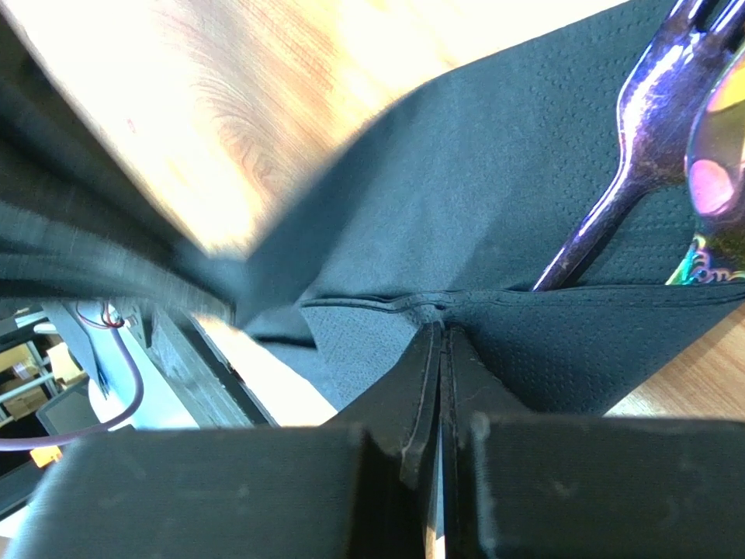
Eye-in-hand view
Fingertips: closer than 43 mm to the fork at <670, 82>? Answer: Nope
